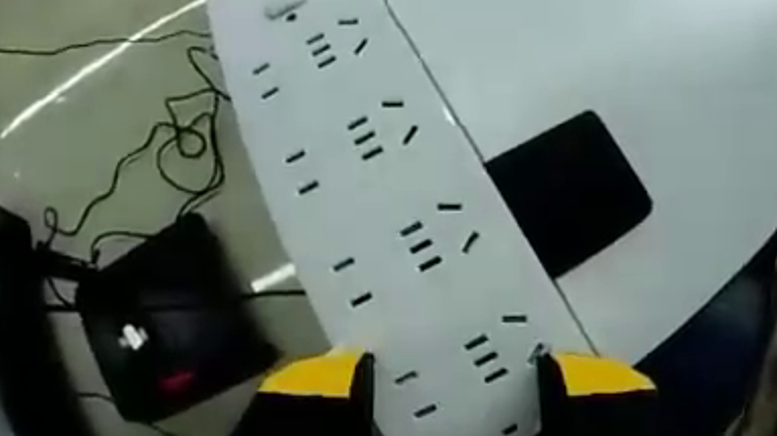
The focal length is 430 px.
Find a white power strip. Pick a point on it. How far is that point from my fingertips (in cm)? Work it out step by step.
Where the fingertips would meet: pixel (440, 322), depth ≈ 12.4 cm
White power strip: pixel (422, 274), depth ≈ 13.1 cm
Forward = object depth - fingertip depth = 13.1 - 12.4 = 0.7 cm
Right of the fingertips ≈ -0.6 cm
Down from the fingertips ≈ -1.4 cm
Total distance = √(forward² + right² + down²) = √(0.7² + (-0.6)² + (-1.4)²) = 1.7 cm
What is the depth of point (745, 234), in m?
0.157
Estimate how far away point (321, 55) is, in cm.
15.6
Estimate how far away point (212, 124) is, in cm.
94.2
